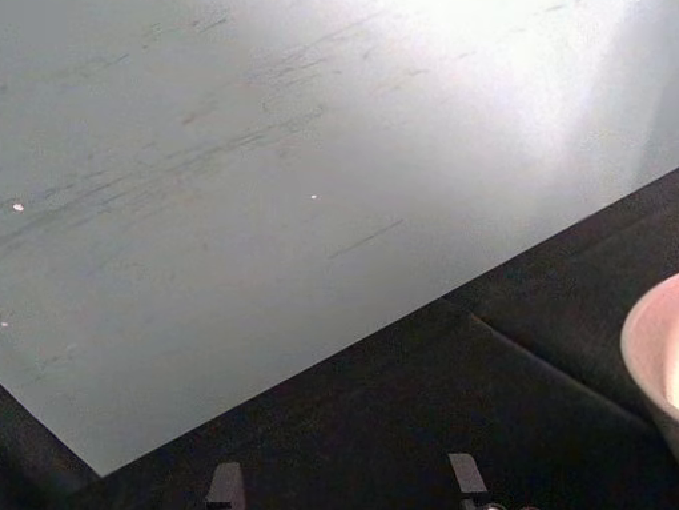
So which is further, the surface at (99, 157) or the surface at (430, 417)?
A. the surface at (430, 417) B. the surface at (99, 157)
B
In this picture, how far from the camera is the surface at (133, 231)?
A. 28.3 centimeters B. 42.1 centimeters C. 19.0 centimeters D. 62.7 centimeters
D
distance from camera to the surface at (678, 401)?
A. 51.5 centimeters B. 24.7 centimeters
B
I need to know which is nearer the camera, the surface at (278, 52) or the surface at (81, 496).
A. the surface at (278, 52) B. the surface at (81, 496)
B
